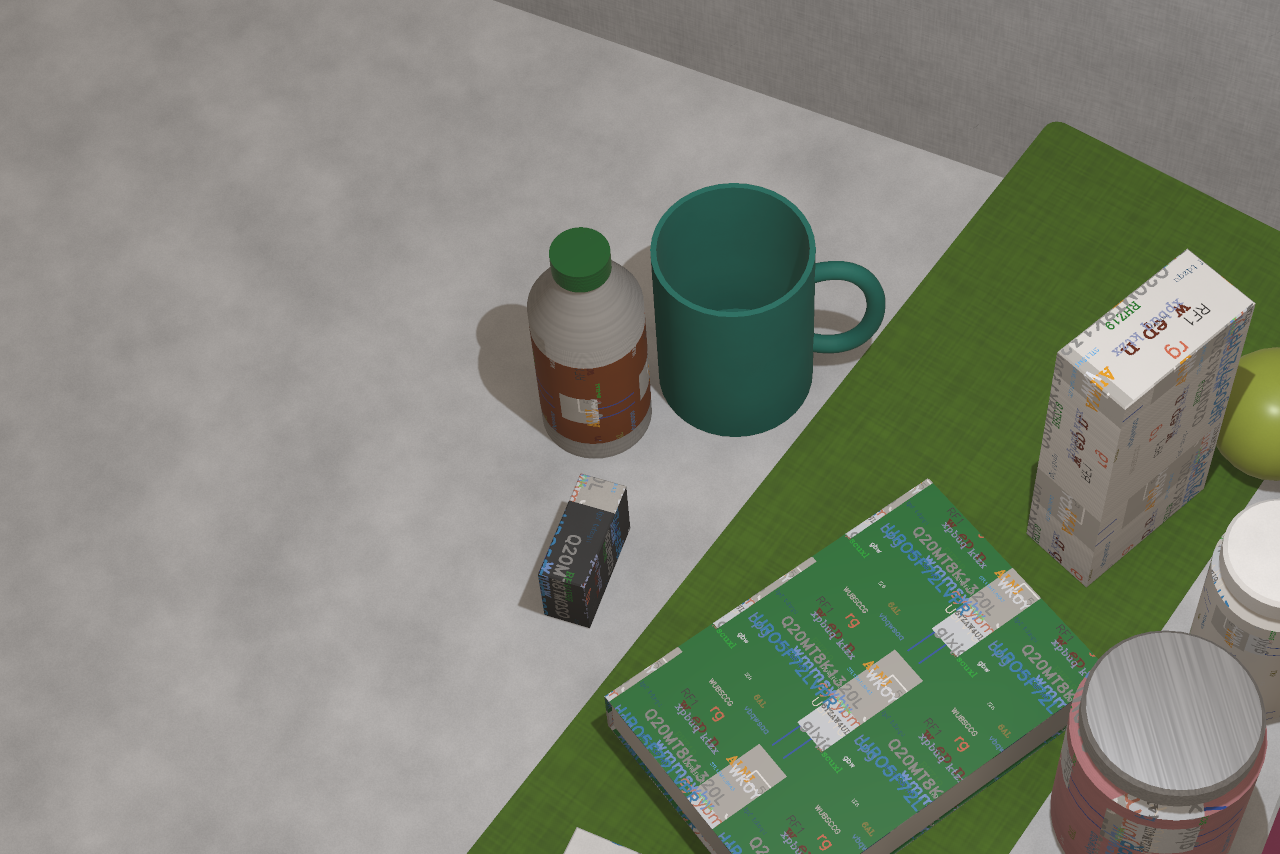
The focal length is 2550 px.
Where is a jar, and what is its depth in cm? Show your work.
Location: (1159, 750)
Edge pixels: (1063, 742), (1266, 742)
Size in the image = 1266 - 1063 = 203 px
Real size ≈ 8.8 cm
Depth = focal length × real size / size in the image = 2550 × 8.8 / 203 = 110.5 cm
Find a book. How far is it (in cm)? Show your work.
Location: (856, 692)
Edge pixels: (684, 819), (1028, 586)
Size in the image = √((1028 - 684)² + (819 - 586)²) = 415 px
Real size ≈ 20.5 cm
Depth = focal length × real size / size in the image = 2550 × 20.5 / 415 = 126.0 cm
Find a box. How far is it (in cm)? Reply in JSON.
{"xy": [1136, 415], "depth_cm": 116.4}
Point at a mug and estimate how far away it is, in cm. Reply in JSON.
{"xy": [739, 272], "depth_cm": 135.7}
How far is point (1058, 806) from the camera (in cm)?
119.4
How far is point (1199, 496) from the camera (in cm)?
131.5
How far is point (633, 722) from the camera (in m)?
1.225
